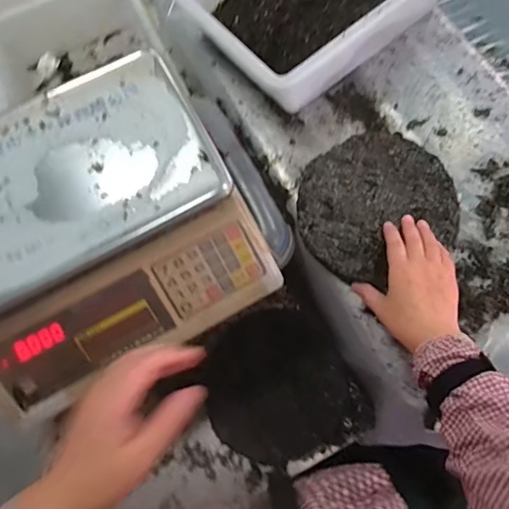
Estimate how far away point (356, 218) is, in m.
0.626
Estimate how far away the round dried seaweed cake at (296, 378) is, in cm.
71.6
